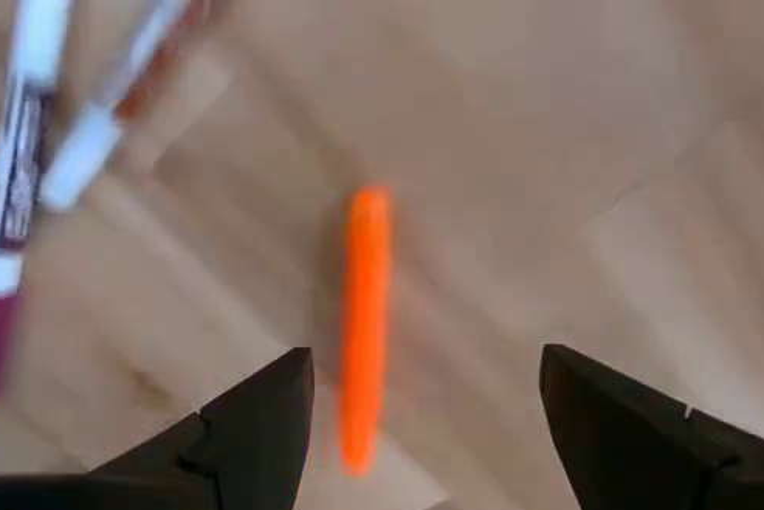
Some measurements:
To be in line with the orange marker located at 368,234, the fingertips should slide 1.5 cm left.
The orange marker located at 368,234 lies ahead of the gripper tips, along the gripper axis, by 4.0 cm.
